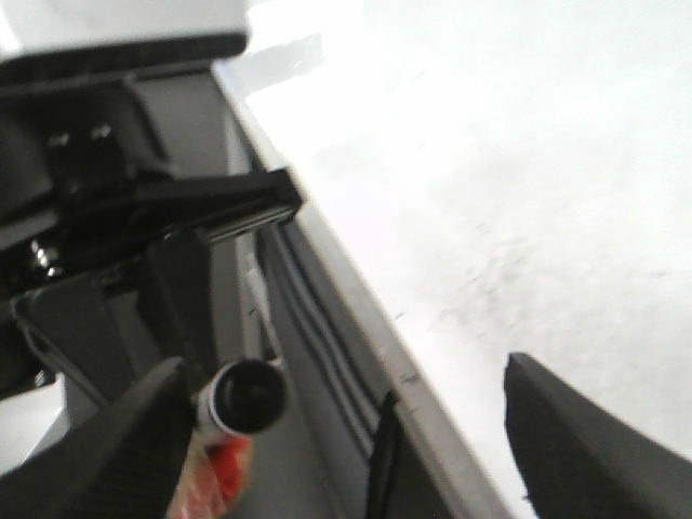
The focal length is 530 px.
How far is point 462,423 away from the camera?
284 millimetres

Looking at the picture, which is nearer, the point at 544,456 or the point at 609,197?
the point at 544,456

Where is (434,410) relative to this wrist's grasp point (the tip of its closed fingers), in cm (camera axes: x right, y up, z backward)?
(4.6, -5.9, -17.9)

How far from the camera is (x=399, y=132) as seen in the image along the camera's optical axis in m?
0.40

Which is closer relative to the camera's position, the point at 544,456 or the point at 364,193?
the point at 544,456

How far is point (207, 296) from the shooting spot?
0.18 meters

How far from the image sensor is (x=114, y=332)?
16.2 cm

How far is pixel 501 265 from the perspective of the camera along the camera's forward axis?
29.9cm

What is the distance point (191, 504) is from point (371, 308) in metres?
0.26

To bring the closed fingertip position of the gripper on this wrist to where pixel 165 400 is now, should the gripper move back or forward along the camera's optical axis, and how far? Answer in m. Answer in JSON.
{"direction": "back", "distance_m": 0.023}

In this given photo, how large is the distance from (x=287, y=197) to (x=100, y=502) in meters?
0.16

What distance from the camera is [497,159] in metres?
0.33

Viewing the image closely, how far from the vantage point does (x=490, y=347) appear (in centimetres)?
28.8

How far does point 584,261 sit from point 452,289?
0.08 meters

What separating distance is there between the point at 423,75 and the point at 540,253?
0.18m

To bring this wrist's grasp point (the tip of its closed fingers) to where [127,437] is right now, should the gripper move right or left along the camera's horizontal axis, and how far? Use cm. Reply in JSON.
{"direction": "left", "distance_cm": 3.5}

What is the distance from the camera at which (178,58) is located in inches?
6.16

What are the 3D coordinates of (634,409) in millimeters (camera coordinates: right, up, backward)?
(122, -69, -230)

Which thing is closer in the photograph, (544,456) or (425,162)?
(544,456)

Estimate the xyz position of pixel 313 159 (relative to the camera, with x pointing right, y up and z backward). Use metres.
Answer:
(-0.033, 0.080, -0.473)

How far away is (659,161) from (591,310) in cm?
7.8

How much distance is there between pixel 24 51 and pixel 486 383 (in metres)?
0.25

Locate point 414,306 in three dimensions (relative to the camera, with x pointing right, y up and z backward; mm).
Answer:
(41, -37, -333)

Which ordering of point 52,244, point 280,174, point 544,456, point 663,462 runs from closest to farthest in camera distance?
point 663,462 → point 544,456 → point 52,244 → point 280,174

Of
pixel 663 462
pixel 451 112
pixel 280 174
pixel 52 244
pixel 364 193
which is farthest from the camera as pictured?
pixel 364 193

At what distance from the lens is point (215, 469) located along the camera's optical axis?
14.2cm

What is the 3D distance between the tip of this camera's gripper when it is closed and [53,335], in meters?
0.10
